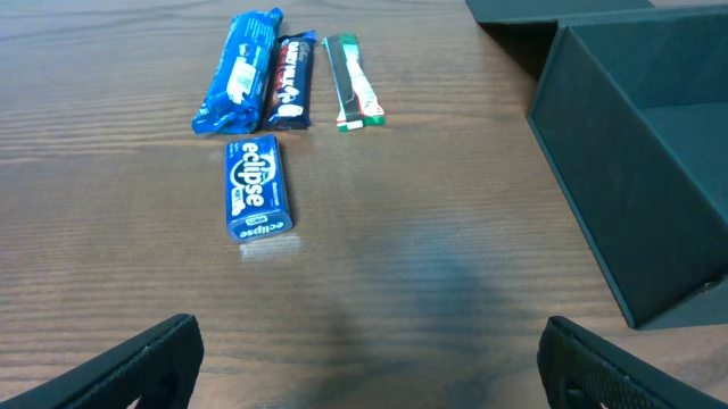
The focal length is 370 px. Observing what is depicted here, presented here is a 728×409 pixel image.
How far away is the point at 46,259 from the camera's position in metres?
0.247

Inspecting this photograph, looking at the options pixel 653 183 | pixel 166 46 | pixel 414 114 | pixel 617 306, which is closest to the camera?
pixel 653 183

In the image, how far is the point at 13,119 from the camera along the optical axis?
1.122ft

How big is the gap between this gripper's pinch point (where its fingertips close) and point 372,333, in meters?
0.118

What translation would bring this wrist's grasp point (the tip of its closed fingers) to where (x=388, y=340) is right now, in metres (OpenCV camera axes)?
(0.013, 0.041, 0.109)

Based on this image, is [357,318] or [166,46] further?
[166,46]

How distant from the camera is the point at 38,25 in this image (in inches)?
17.93

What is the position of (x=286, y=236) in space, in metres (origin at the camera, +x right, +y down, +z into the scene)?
(-0.054, 0.021, 0.249)

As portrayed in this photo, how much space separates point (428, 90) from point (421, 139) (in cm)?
6.5

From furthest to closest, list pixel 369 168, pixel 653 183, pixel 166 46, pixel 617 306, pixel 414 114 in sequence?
pixel 166 46 > pixel 414 114 > pixel 369 168 > pixel 617 306 > pixel 653 183

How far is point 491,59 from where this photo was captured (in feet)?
1.186

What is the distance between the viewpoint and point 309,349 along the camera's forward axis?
20.3cm

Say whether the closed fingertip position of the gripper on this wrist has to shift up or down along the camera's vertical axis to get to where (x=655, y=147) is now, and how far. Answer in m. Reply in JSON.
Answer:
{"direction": "up", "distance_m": 0.062}

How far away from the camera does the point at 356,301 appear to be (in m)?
0.218

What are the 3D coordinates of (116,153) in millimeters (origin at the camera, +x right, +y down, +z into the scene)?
(-210, -43, 307)

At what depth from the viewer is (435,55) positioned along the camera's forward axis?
1.217 ft

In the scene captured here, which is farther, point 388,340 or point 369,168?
point 369,168

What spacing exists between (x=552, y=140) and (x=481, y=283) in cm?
12.7

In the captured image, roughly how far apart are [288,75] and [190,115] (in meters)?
0.096

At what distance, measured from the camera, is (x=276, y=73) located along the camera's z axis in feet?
1.093

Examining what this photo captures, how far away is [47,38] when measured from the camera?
43.6 centimetres

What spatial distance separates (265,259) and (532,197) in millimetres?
187

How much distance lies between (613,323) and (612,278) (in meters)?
0.027

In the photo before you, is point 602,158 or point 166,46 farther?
point 166,46

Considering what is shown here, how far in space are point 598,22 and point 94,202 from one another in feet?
1.243

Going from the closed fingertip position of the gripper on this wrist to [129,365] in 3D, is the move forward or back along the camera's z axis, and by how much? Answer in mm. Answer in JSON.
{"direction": "back", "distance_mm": 25}

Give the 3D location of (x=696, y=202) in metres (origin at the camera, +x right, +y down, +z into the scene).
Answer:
(0.145, -0.001, 0.160)
